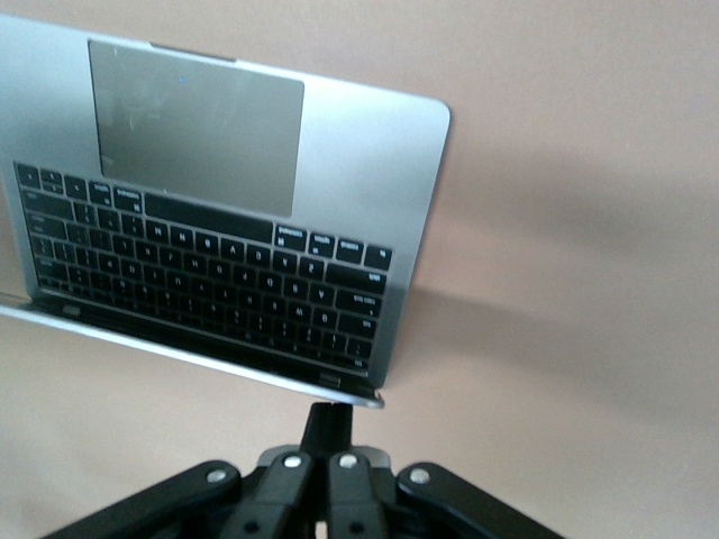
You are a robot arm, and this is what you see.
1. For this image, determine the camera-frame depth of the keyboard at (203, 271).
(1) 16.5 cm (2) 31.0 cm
2
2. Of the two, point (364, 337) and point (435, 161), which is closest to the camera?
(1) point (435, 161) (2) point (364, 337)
1
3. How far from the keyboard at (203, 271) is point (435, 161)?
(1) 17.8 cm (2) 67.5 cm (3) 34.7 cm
1
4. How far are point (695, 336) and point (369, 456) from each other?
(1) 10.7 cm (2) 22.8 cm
2
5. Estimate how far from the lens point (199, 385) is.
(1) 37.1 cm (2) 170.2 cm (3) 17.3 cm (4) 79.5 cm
1
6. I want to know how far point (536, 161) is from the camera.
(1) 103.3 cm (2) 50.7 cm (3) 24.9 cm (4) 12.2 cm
3
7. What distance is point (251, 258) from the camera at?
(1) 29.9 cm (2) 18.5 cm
1
